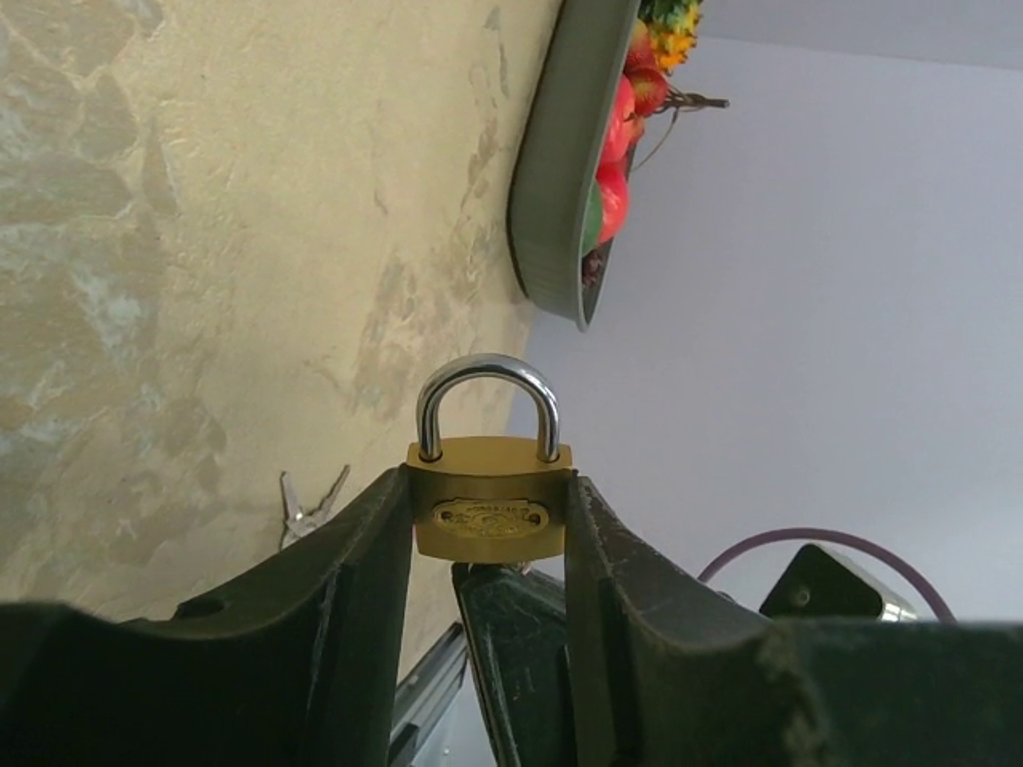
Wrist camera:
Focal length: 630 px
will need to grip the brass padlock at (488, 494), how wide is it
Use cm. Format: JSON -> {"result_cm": 3.7}
